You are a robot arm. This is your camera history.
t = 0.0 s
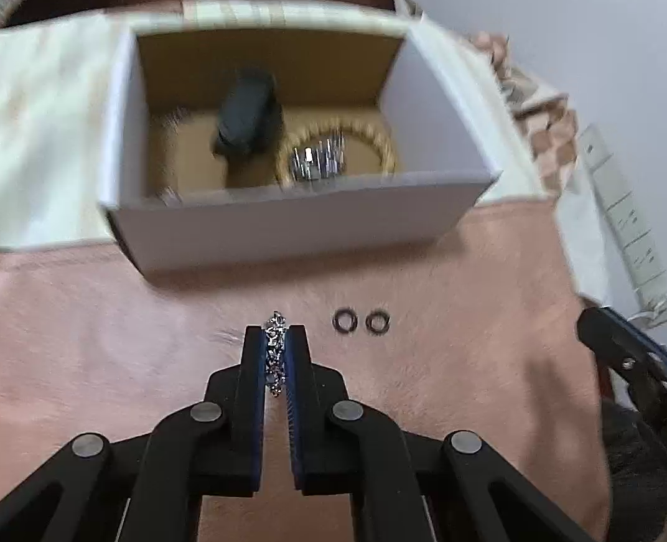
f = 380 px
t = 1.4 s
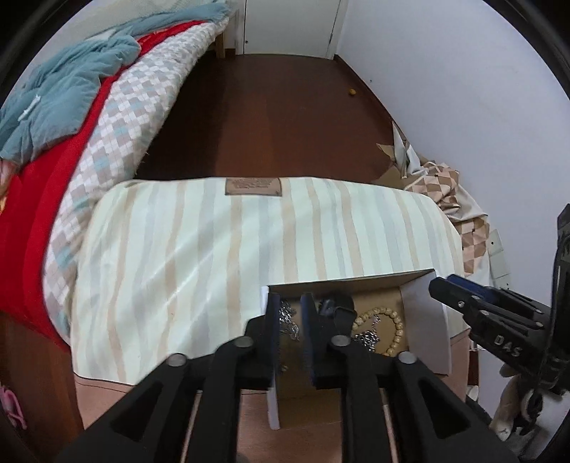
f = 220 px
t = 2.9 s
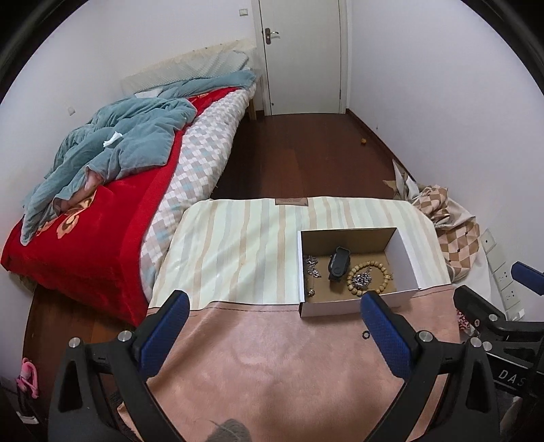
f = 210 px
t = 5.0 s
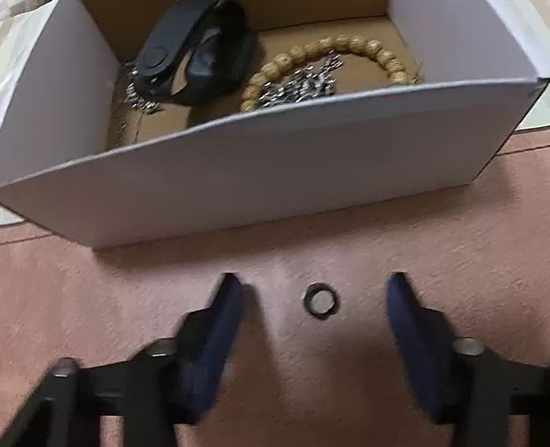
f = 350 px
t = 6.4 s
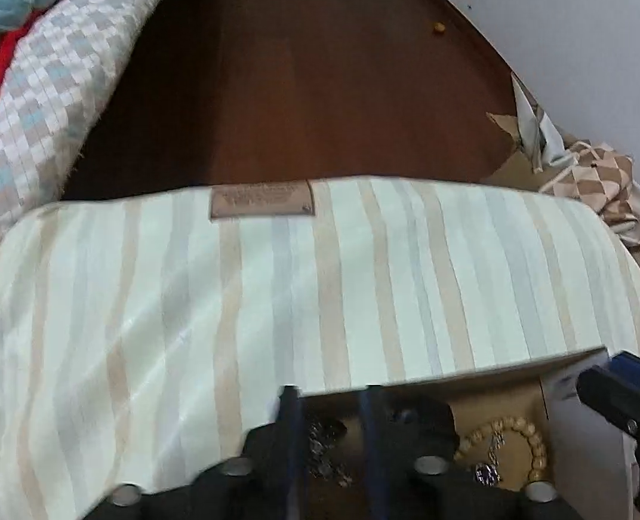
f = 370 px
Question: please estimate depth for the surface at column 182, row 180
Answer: Approximately 83.8 cm

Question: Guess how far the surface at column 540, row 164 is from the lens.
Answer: Approximately 63.8 cm

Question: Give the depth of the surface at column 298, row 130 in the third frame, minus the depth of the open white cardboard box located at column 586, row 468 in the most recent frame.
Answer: 161.5 cm

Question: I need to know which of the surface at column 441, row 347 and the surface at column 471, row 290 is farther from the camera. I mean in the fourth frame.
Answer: The surface at column 471, row 290

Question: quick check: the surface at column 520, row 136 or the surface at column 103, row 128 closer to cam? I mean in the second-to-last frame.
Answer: The surface at column 520, row 136

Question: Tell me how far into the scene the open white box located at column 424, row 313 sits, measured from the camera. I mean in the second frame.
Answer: Approximately 19.9 cm

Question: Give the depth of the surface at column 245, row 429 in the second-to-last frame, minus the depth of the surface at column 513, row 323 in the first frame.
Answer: -11.6 cm

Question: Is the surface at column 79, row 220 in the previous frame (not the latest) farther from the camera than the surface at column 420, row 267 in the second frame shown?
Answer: No

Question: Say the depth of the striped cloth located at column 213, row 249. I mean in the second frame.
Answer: Approximately 23.6 cm

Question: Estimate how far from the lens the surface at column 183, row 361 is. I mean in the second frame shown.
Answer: Approximately 6.4 cm

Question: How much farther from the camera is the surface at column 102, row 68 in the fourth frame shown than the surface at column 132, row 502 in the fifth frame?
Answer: 10.3 cm

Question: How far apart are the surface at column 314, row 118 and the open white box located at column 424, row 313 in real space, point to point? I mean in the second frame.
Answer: Approximately 115.0 cm

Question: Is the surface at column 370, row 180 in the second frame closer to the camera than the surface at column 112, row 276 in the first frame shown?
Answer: No

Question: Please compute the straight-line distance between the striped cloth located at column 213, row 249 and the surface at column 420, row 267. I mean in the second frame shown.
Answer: Approximately 27.3 cm

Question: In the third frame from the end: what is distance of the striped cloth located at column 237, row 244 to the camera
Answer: Approximately 39.7 cm

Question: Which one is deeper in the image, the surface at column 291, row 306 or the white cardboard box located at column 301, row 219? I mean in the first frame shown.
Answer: The surface at column 291, row 306

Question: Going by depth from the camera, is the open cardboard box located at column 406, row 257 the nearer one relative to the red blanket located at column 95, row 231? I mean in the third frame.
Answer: Yes

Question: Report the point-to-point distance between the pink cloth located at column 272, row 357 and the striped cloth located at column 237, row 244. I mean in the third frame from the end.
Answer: Approximately 21.6 cm

